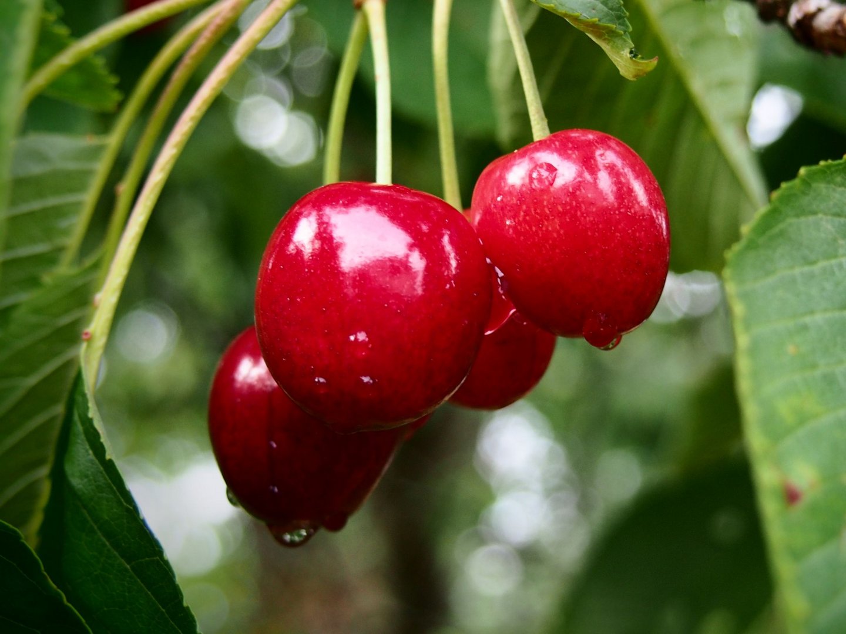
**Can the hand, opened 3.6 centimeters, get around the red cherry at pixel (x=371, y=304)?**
Yes.

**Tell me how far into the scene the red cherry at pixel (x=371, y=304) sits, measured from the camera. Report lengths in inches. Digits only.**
4

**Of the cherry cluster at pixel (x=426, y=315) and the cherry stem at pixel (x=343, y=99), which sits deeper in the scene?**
cherry stem

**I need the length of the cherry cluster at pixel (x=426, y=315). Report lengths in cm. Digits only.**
5

